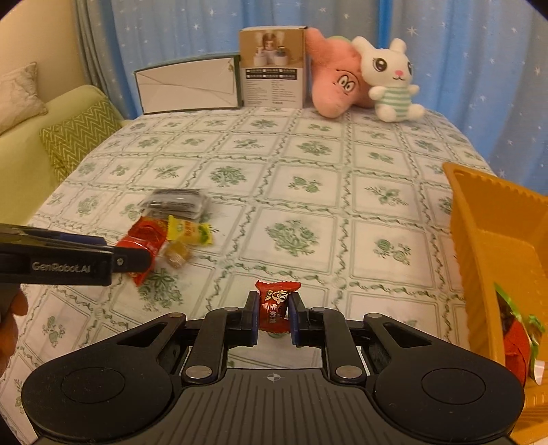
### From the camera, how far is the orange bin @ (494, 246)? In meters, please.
0.220 meters

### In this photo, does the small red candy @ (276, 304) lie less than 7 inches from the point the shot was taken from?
yes

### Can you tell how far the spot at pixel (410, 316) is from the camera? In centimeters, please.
18.2 centimeters

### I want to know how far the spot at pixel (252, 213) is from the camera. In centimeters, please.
27.4 centimeters

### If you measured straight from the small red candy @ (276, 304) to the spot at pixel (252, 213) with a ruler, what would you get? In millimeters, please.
156 millimeters

